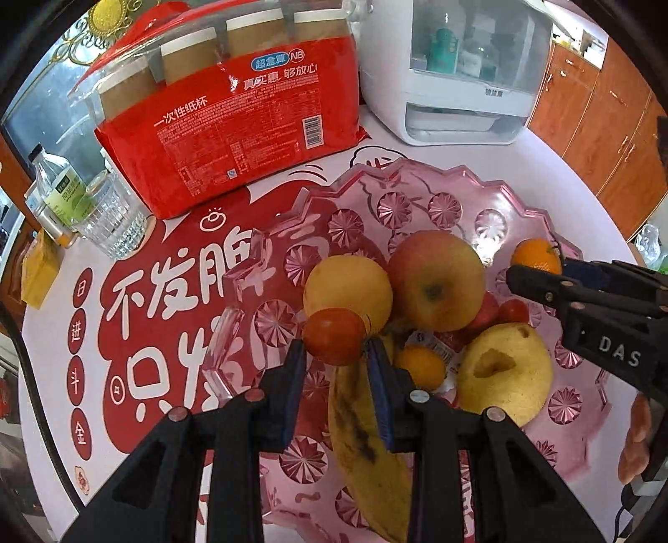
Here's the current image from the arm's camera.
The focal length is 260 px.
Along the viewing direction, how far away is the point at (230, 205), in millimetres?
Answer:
approx. 268 mm
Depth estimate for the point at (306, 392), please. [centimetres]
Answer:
approx. 14.8 cm
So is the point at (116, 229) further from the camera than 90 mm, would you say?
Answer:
yes
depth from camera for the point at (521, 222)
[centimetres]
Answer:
approx. 16.6 cm
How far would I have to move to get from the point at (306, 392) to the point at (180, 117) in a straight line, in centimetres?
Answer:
approx. 25.1 cm
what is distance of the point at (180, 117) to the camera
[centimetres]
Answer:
approx. 16.7 cm
